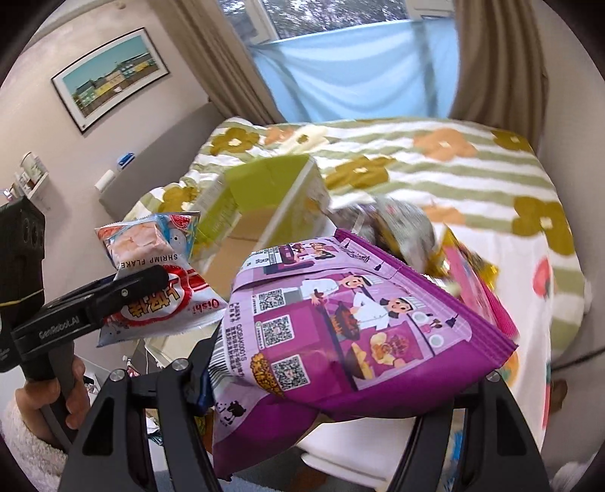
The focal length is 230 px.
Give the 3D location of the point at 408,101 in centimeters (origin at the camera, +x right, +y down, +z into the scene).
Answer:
(64.9, -96.4, 107.1)

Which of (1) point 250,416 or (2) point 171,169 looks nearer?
(1) point 250,416

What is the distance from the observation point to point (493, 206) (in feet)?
1.67

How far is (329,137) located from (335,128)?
0.08 meters

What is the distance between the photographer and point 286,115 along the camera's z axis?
144.8 cm

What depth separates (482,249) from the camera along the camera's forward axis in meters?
0.29

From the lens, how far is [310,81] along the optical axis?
1203mm

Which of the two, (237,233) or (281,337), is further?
(237,233)

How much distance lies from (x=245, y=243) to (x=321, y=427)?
375mm

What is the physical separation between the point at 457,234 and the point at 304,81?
1.46 m

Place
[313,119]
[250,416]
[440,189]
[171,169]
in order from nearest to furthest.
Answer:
[250,416], [440,189], [171,169], [313,119]

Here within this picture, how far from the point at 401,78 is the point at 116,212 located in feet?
5.83

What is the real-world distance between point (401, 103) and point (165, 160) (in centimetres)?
147.8

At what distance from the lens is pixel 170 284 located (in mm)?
162

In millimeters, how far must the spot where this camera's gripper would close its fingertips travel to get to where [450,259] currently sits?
172

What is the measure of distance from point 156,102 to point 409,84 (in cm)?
157.1

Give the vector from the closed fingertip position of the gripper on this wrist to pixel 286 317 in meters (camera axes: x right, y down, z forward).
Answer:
(-0.006, -0.018, -0.057)

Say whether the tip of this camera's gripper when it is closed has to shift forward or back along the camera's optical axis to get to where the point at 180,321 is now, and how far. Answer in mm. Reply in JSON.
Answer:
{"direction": "forward", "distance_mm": 42}

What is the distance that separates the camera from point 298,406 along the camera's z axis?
61mm

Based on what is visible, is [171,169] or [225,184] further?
[171,169]

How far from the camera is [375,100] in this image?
3.803 ft

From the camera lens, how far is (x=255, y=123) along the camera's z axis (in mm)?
1431

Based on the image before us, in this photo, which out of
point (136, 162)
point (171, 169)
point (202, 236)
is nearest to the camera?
point (202, 236)

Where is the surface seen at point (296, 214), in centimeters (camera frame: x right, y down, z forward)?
(-1.0, -6.7, 34.7)

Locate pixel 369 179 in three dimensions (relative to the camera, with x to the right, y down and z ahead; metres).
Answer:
(0.228, -0.271, 0.741)

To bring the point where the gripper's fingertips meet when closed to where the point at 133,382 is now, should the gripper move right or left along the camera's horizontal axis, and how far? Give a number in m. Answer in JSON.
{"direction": "left", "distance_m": 0.071}

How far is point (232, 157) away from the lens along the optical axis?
3.644ft
